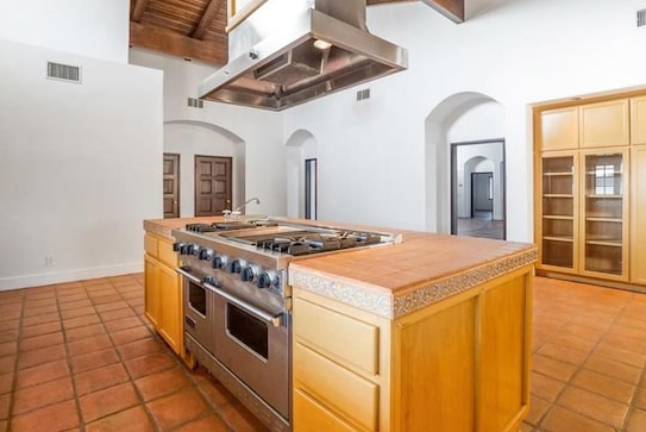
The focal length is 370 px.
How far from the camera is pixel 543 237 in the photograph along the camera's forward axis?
4.98 meters

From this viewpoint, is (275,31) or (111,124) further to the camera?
(111,124)

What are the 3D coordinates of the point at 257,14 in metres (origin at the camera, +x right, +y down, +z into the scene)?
(-0.40, -1.21, 2.26)

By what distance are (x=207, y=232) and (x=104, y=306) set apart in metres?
2.34

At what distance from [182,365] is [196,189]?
5876 mm

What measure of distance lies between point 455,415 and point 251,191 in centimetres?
723

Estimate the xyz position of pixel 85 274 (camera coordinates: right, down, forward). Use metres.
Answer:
(-3.17, 0.78, 4.92)

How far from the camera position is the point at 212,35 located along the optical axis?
711cm

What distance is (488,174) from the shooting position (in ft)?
43.1

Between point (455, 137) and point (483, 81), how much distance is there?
1206mm

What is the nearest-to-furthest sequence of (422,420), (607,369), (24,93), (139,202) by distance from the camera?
(422,420)
(607,369)
(24,93)
(139,202)

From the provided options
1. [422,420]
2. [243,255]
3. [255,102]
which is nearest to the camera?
[422,420]

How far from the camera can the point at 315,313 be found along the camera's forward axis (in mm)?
1318

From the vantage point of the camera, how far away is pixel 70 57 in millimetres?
4755

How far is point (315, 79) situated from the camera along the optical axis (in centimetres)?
266

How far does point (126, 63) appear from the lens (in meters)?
5.26

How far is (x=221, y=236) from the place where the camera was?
6.93ft

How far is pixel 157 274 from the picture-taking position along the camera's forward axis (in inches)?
112

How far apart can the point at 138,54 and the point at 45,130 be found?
2.74 meters

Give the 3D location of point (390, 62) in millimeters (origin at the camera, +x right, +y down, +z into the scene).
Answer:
(390, -885, 2172)

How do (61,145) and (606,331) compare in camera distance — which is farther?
(61,145)

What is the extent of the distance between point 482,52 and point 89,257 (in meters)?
6.03

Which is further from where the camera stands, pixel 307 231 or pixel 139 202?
pixel 139 202
